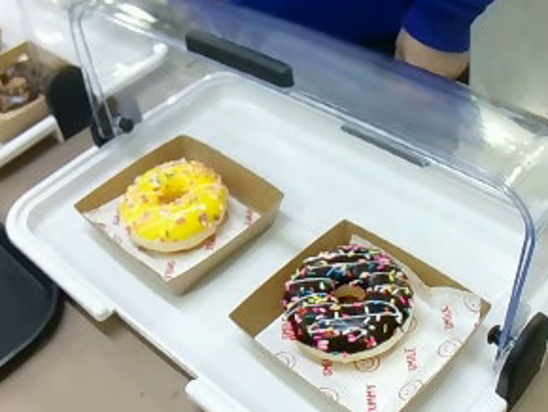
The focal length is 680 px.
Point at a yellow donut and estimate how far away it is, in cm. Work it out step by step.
Pixel: (172, 205)
Endpoints: (128, 230), (222, 182)
Apparent span = √((222 − 128)² + (230 − 182)²) = 106 px
Actual span ≈ 9.1 cm
Depth = focal length × actual span / apparent span = 680 × 9.1 / 106 = 58.4 cm
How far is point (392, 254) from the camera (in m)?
0.52
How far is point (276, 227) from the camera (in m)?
0.59
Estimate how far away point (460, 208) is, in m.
0.58
